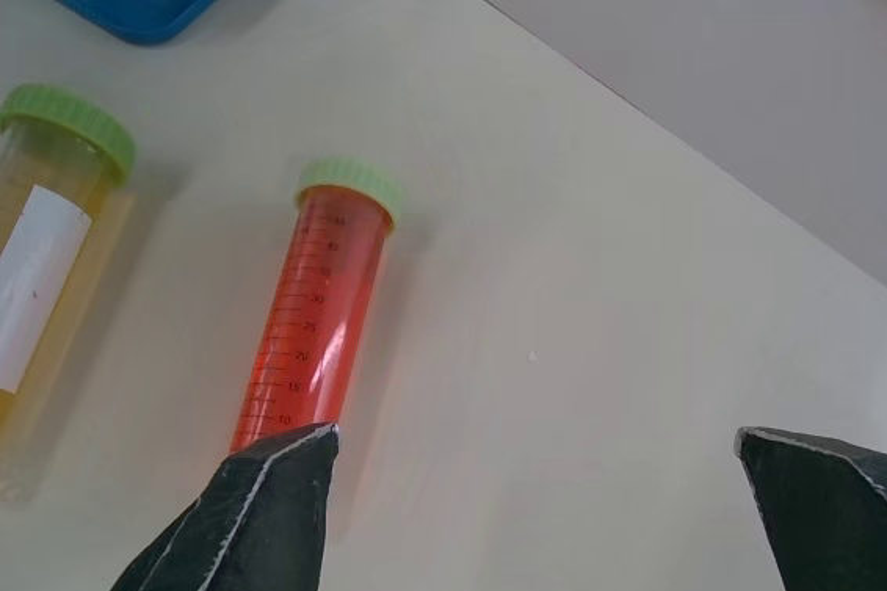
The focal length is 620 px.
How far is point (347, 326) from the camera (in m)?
0.195
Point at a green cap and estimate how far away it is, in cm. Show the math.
Pixel: (350, 173)
Edge pixels: (300, 174), (403, 198)
Span in the image = sqrt((403 - 300)^2 + (198 - 174)^2) = 106 px
Actual span: about 3.4 cm
Distance from the camera = focal length * actual span / span in the image = 620 * 3.4 / 106 = 19.9 cm
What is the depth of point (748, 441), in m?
0.101
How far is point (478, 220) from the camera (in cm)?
24.2
